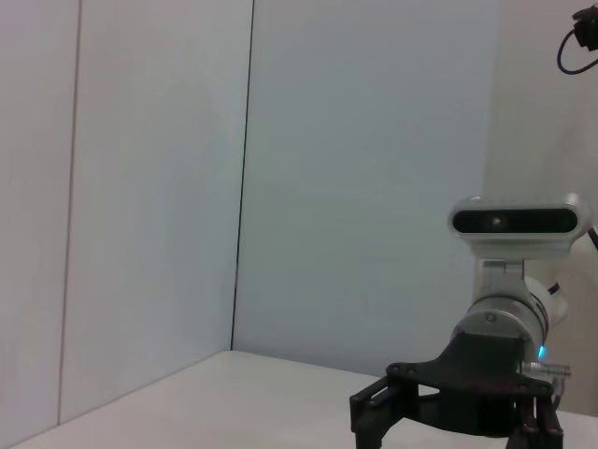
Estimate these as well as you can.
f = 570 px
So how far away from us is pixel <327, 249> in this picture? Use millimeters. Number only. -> 926
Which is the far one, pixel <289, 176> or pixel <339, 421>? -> pixel <289, 176>
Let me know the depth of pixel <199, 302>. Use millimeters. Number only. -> 868
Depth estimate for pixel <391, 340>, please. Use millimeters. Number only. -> 901
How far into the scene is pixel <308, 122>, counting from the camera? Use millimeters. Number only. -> 931
